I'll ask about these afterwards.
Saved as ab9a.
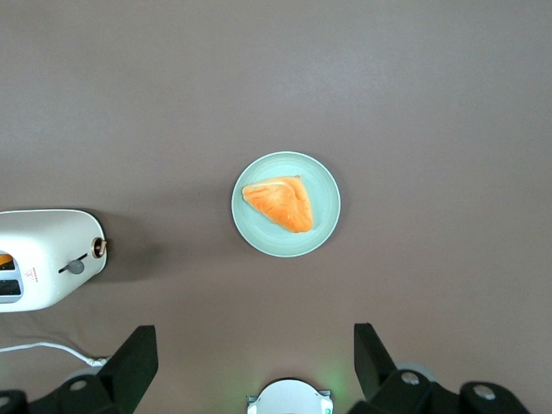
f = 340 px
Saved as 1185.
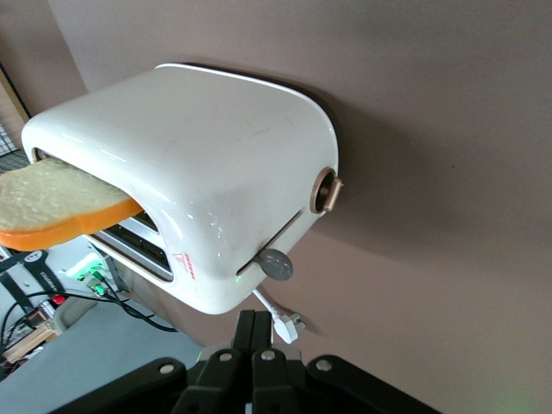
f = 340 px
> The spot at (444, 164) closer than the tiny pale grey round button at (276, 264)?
no
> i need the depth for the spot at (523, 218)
~23.7 cm
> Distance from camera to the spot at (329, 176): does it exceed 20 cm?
yes
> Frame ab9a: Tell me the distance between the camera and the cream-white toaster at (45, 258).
~50.6 cm
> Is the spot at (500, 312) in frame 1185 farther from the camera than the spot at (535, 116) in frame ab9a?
no
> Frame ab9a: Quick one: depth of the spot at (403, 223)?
~64.2 cm
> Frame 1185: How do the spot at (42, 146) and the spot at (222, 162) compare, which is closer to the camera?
the spot at (222, 162)
